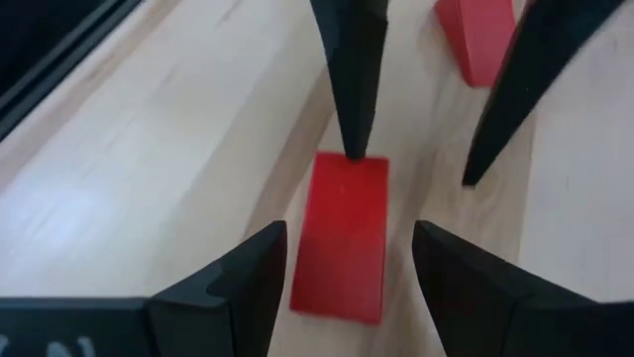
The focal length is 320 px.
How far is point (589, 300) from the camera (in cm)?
5.7
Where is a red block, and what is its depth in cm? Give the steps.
Position in the image: (338, 283)
Edge pixels: (334, 316), (351, 162)
Apparent size = sqrt((351 - 334)^2 + (316 - 162)^2) = 155 px
Actual size: about 5.4 cm
Depth = focal length * actual size / apparent size = 320 * 5.4 / 155 = 11.1 cm
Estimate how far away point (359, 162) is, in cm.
12.1
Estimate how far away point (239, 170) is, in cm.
14.5
